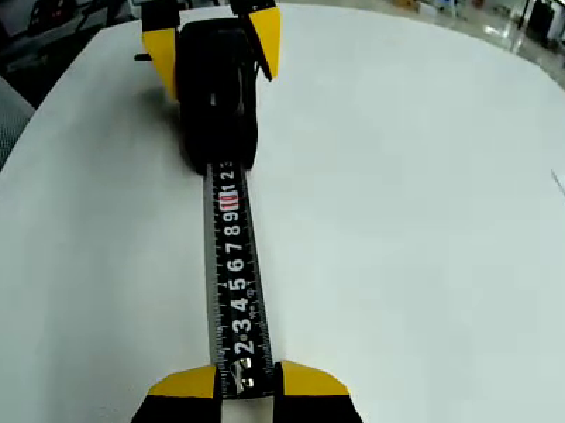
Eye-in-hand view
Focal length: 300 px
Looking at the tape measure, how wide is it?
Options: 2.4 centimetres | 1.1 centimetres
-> 2.4 centimetres
